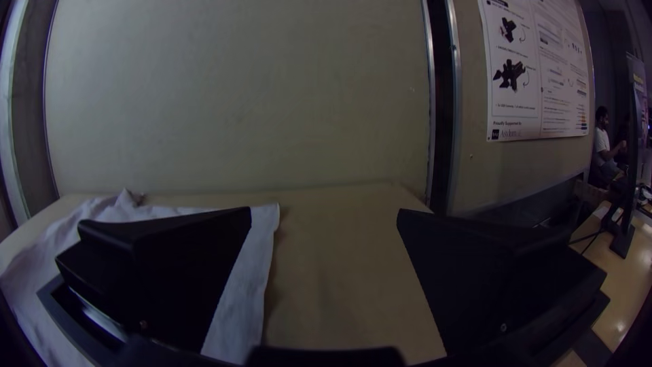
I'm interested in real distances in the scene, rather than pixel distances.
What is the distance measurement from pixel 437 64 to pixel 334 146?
1.177 ft

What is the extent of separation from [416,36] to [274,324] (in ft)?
2.188

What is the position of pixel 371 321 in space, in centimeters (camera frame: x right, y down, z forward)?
(4.8, 17.2, 19.4)

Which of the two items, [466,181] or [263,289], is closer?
[263,289]

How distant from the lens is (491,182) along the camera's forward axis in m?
0.644

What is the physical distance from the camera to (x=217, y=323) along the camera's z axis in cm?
18.1

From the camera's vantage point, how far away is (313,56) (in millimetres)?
520

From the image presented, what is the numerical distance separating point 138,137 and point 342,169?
1.931ft

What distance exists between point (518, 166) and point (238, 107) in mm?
955

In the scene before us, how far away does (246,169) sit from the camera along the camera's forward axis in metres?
0.560

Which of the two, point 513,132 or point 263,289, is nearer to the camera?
point 263,289

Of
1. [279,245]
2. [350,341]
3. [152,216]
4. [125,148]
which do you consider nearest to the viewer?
[350,341]

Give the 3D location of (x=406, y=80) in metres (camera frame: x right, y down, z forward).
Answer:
(0.209, -0.191, 0.553)

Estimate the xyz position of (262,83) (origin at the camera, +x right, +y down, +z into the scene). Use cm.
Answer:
(-14.7, -17.0, 52.2)

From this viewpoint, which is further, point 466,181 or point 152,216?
point 466,181

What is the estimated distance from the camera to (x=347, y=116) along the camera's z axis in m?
0.558

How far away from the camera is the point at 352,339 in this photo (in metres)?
0.173

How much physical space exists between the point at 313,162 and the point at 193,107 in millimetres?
338

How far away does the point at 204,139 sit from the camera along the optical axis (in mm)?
535

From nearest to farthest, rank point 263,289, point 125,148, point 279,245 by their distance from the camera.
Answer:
point 263,289, point 279,245, point 125,148

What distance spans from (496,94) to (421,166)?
1.158 feet

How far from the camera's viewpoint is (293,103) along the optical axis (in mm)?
539

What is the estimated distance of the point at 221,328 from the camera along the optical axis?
175mm
